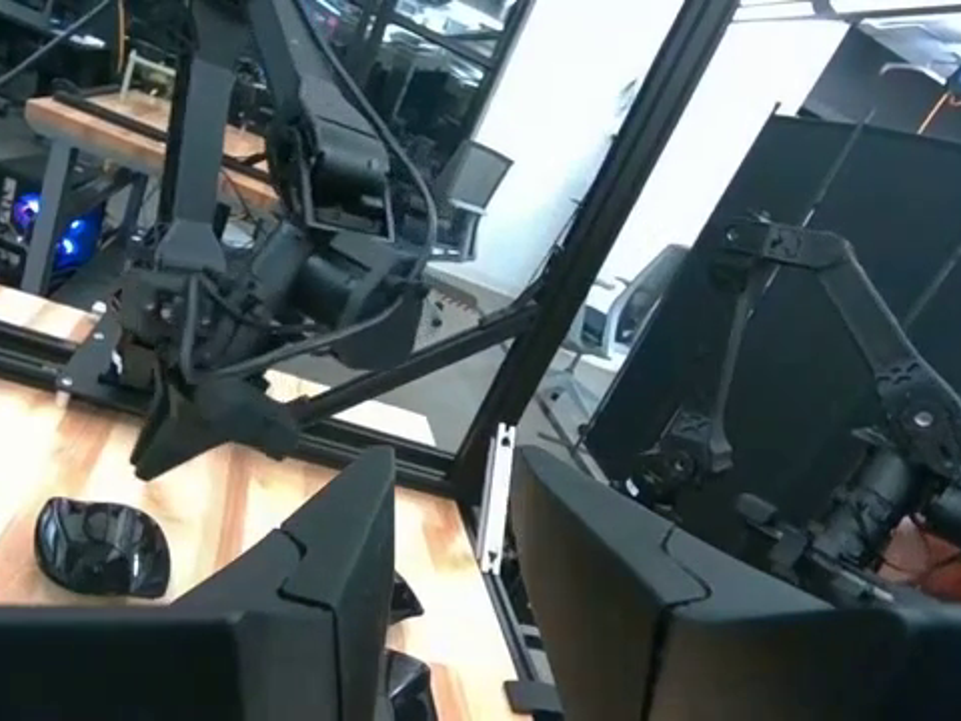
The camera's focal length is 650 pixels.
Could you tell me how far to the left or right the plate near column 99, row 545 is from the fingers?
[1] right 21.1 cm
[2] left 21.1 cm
2
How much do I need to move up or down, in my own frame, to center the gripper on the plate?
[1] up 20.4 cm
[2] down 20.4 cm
2
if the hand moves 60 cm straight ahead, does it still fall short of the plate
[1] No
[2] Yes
1
